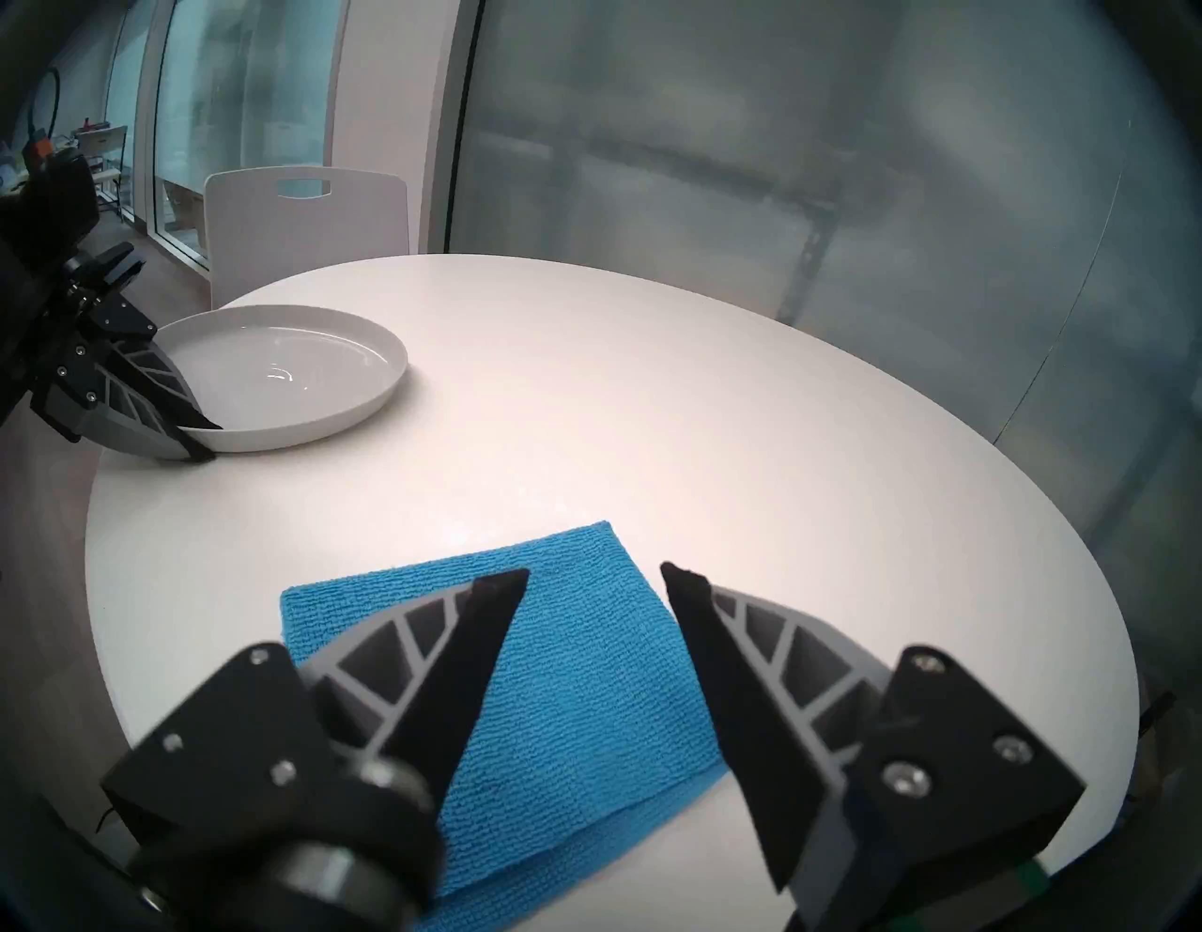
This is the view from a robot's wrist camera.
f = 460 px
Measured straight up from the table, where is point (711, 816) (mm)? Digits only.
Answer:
0
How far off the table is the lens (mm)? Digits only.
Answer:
166
